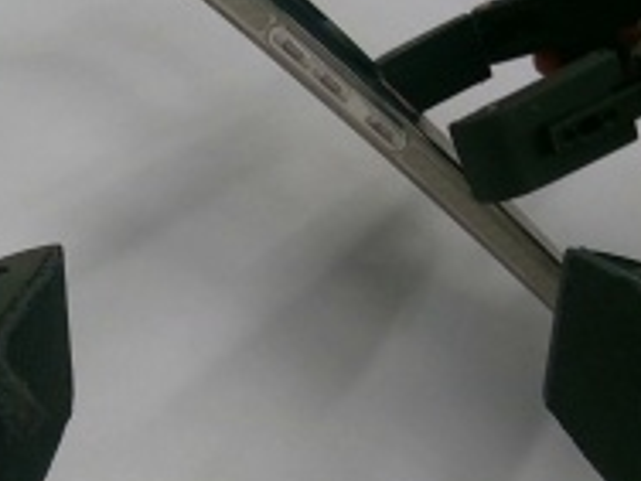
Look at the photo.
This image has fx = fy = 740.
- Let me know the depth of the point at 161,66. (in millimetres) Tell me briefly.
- Roughly 321 mm.
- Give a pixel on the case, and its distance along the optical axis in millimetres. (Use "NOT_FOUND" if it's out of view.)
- 373,117, 187 mm
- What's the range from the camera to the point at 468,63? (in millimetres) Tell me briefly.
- Estimated at 266 mm.
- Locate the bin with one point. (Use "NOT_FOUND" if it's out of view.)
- NOT_FOUND
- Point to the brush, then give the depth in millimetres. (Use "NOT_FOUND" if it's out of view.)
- NOT_FOUND
